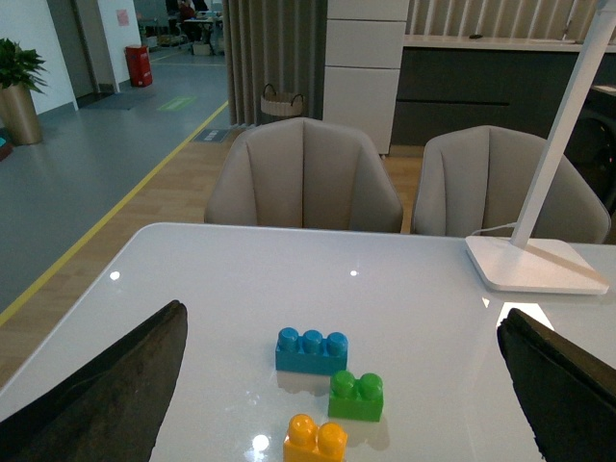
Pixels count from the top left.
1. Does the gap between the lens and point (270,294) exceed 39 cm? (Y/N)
Y
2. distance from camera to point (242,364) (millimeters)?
About 536 mm
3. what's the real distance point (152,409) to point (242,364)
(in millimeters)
About 478 mm
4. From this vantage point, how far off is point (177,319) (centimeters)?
About 9.3 cm
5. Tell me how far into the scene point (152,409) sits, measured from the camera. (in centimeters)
About 8.3 cm
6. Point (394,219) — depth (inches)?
About 36.4 in
